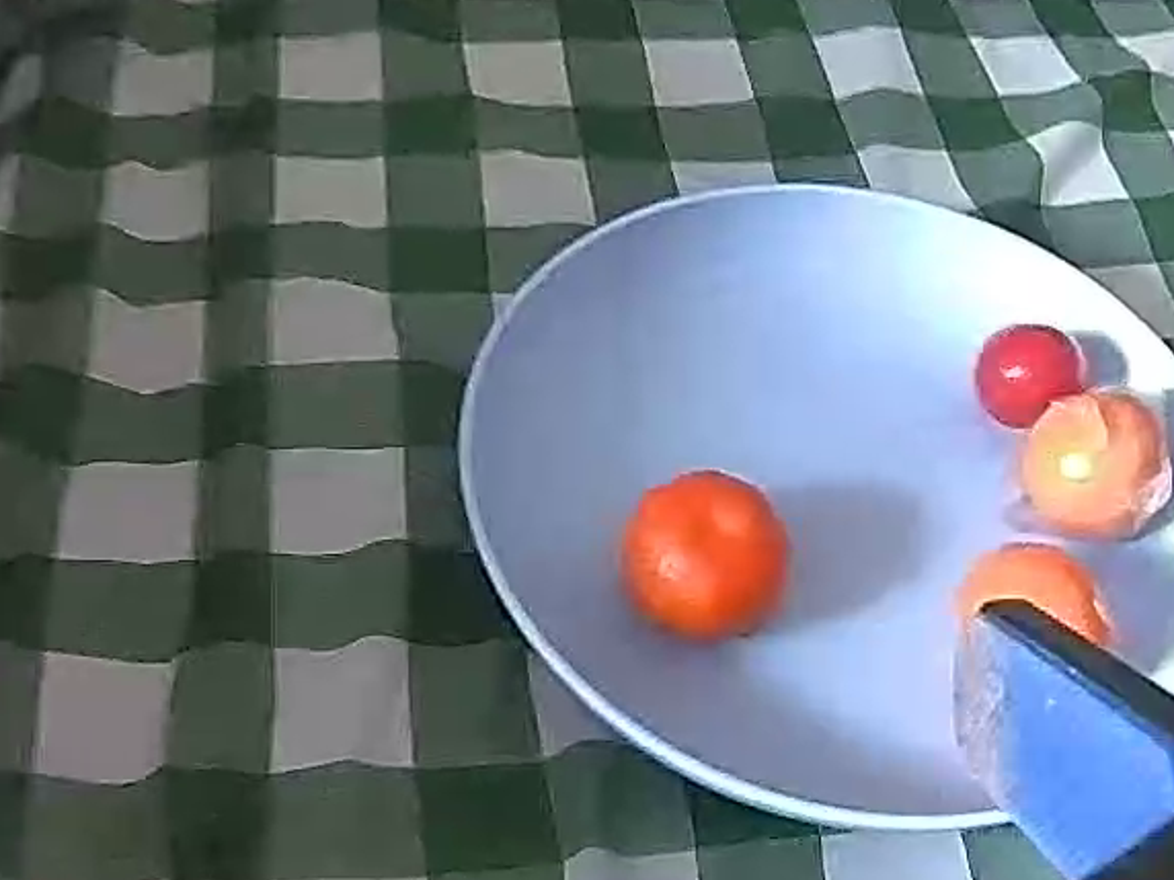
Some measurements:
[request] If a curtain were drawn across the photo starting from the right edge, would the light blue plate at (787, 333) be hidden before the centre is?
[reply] yes
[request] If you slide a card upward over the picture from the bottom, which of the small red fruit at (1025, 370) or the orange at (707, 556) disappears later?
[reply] the small red fruit
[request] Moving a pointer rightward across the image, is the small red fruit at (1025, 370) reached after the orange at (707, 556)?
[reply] yes
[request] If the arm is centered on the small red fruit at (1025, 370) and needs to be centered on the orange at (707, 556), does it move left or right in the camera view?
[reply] left
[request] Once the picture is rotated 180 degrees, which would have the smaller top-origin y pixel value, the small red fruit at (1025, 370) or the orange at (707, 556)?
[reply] the orange
